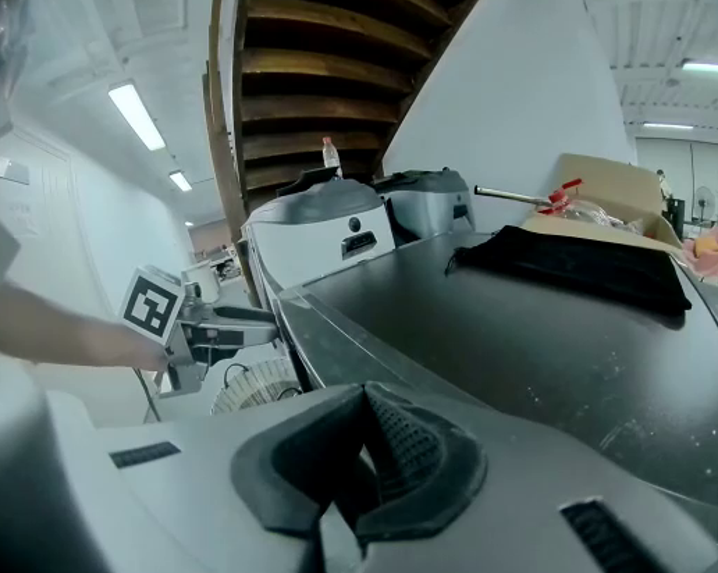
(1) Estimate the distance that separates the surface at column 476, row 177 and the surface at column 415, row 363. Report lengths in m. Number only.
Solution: 1.477
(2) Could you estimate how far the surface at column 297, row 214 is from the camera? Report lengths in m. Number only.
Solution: 0.627
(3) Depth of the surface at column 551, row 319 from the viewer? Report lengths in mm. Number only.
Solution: 154
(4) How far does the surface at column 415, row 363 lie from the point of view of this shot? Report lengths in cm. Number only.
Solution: 15.6
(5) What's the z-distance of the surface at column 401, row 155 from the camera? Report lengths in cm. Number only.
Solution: 154.5
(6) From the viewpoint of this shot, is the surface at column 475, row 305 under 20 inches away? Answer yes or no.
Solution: Yes
